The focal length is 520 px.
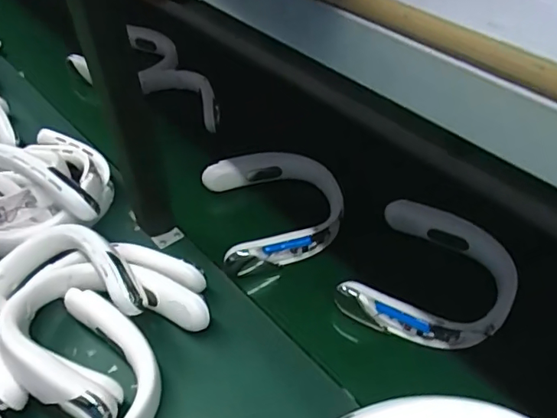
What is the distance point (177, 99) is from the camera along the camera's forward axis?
1.066 meters

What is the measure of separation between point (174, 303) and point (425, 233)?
14.42 inches

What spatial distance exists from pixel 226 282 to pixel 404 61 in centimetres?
48.7

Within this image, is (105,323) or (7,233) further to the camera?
(7,233)

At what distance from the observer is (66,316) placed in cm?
66.6

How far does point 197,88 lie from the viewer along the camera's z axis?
1.056m

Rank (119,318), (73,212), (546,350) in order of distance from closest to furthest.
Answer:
(119,318) → (73,212) → (546,350)

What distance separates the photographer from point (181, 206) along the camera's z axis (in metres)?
0.867

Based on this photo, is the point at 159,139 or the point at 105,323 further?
the point at 159,139

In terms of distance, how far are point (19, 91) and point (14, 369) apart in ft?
2.765

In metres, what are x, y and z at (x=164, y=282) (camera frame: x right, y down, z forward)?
(-0.143, 0.093, 0.653)

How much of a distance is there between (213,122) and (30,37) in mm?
551

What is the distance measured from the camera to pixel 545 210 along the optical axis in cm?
79.1

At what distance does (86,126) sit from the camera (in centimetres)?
119.2

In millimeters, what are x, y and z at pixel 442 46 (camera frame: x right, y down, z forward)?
(85, -84, 268)

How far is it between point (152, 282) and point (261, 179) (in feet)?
0.923

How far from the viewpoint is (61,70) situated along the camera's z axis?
3.789ft

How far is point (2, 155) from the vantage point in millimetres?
687

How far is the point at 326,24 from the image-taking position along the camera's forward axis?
0.320m

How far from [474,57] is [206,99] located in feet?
2.532

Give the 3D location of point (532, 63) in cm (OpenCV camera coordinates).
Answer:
(11.6, -6.6, 23.6)

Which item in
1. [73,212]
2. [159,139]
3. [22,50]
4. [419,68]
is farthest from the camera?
[22,50]

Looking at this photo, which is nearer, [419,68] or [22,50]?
[419,68]
